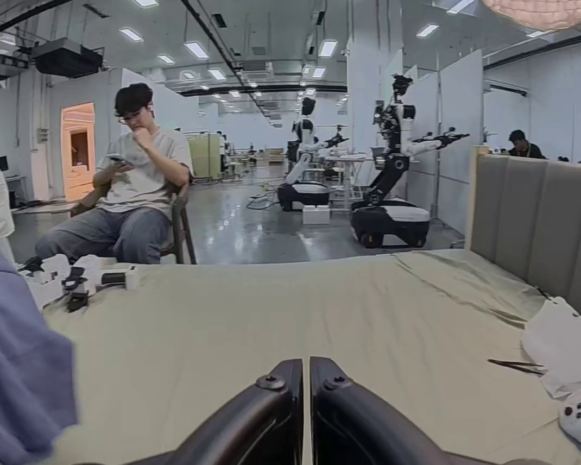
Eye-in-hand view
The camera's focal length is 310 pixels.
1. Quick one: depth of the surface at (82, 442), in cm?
30.5 centimeters
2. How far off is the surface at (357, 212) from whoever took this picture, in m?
2.631 meters
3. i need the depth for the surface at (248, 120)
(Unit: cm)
742.7 centimeters
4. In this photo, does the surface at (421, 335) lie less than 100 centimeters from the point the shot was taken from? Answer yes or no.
Yes
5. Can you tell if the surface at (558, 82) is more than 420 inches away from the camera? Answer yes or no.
No
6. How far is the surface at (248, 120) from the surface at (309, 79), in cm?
188.5 centimeters
